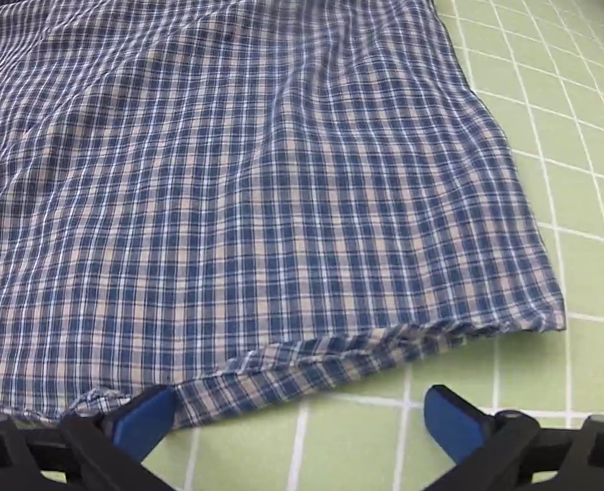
Query: which of pixel (540,389) and pixel (243,149) does the camera see from farther away
Result: Pixel (243,149).
Query: How far is pixel (64,162) from where the picture was taken?
Result: Roughly 202 mm.
Query: Going by depth from the camera, is pixel (118,181) the nearer one relative to pixel (173,457)? (Y/N)
Result: N.
Query: camera to pixel (501,182) distance pls
Result: Roughly 178 mm.
Query: Straight-line distance, pixel (64,162) to pixel (501,182)?
Result: Roughly 224 mm.
Query: How far does the camera sit from pixel (190,57)?
Result: Roughly 234 mm.
Query: Distance between pixel (540,389) and pixel (243,149) please
Result: Roughly 174 mm.
